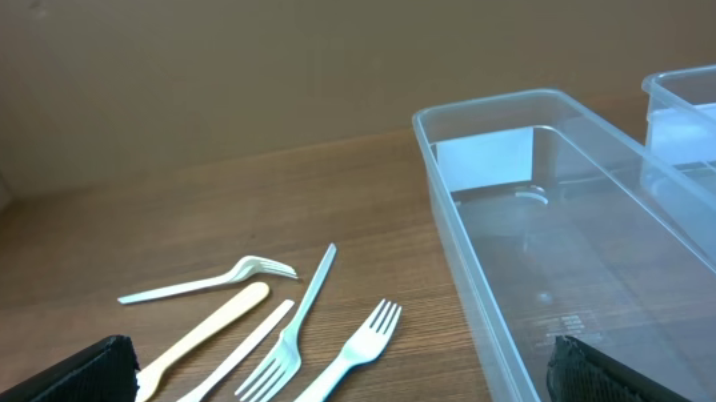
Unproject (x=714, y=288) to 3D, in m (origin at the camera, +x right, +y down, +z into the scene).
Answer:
(0.242, 0.059, 0.298)

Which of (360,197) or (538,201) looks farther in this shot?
(360,197)

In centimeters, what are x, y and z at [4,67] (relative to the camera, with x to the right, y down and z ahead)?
(-45.7, -17.3, 54.1)

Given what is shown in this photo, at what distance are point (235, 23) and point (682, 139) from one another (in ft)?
1.575

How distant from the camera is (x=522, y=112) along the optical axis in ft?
1.284

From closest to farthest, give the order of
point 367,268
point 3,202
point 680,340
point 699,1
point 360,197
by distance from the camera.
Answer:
1. point 680,340
2. point 367,268
3. point 360,197
4. point 699,1
5. point 3,202

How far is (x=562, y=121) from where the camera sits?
37.7 cm

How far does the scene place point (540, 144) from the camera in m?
0.405

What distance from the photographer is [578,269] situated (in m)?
0.334

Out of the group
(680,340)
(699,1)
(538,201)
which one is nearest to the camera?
(680,340)

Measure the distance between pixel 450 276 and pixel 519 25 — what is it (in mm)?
365

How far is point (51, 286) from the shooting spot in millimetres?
428

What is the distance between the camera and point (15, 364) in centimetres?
34.2

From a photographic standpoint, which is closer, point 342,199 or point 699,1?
point 342,199

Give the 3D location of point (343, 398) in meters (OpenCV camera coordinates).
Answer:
(-0.009, 0.126, 0.272)

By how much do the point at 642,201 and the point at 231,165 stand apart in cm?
48.5

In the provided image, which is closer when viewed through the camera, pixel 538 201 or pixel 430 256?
pixel 430 256

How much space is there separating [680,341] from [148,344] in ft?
1.226

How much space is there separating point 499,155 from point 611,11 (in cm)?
29.4

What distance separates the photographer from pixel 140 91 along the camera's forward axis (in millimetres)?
566

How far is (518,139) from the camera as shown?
0.405 metres

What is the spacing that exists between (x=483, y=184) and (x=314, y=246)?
17.7 centimetres

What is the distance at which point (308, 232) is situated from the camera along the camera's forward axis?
43.6cm
